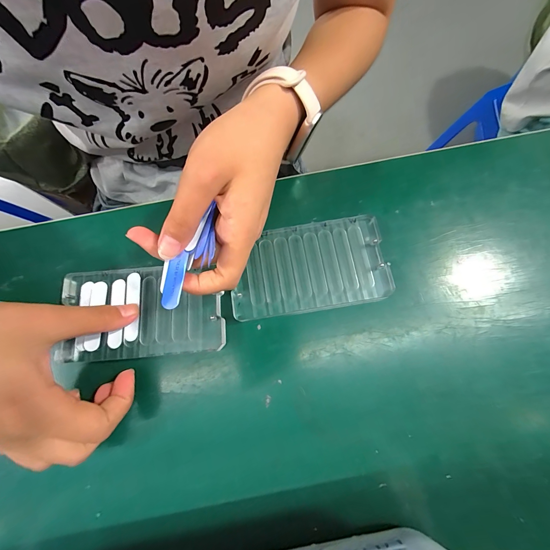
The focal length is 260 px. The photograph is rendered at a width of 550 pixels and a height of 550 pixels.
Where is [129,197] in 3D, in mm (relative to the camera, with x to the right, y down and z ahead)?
(-207, -110, 373)

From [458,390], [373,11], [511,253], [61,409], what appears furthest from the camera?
[373,11]

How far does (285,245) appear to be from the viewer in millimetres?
210

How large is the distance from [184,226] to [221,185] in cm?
3.3

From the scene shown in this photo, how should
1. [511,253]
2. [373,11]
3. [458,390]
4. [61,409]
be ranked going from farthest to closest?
[373,11] > [511,253] > [458,390] > [61,409]

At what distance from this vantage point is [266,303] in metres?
0.198

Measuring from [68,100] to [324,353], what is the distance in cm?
25.9

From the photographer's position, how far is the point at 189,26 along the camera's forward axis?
146 mm

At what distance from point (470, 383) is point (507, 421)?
0.034 meters

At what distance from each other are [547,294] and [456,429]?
4.87 inches

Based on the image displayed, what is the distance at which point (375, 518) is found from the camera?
170 mm

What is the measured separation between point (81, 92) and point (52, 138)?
372mm

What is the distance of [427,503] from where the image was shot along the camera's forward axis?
0.172 m

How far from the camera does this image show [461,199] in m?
0.226

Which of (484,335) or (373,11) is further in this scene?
(373,11)

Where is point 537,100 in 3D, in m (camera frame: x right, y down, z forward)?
(0.478, -0.318, 0.477)

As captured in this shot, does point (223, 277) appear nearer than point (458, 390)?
Yes

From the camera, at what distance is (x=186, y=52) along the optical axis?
0.532ft

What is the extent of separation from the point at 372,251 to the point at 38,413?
0.762 feet

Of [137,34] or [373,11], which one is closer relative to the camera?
[137,34]

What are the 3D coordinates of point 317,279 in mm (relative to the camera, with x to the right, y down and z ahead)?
(33, 4, 203)

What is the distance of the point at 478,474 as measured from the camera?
0.177 m

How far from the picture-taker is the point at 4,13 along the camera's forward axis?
0.422 ft
